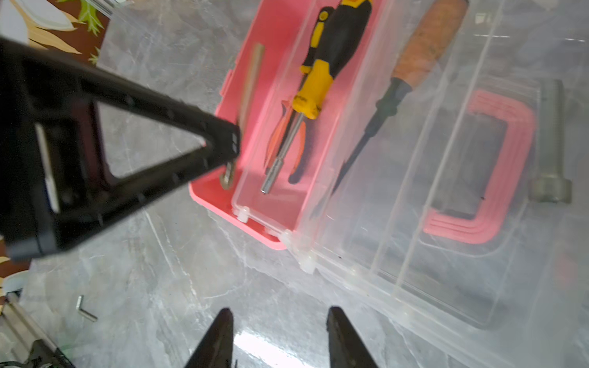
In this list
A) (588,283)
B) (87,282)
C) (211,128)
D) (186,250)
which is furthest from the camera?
(87,282)

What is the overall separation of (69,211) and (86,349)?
511 millimetres

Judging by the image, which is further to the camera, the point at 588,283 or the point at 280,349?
the point at 280,349

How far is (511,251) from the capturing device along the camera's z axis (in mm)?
231

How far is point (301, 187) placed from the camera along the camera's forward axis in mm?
317

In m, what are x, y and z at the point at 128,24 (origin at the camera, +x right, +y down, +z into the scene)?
(-0.403, -0.362, 0.599)

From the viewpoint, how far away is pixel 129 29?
0.594m

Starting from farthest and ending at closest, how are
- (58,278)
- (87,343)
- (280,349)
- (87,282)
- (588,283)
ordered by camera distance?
(58,278) → (87,282) → (87,343) → (280,349) → (588,283)

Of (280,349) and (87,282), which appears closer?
(280,349)

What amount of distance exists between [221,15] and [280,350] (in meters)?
0.490

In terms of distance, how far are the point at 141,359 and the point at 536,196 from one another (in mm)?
478

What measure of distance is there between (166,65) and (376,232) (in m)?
0.480

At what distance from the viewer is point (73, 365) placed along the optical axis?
442 millimetres

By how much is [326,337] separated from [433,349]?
96mm

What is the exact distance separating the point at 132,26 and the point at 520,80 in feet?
2.395

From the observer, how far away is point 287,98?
0.352 metres

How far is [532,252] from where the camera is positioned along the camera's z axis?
22.5cm

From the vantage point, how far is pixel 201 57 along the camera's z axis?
451 millimetres

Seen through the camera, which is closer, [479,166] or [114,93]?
[114,93]

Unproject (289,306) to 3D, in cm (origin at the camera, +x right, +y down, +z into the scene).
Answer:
(-0.7, 12.8, 30.0)

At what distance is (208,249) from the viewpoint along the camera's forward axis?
363mm

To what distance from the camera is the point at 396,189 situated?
27.5 centimetres

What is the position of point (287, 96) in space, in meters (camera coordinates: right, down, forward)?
(-0.010, -0.111, 0.352)
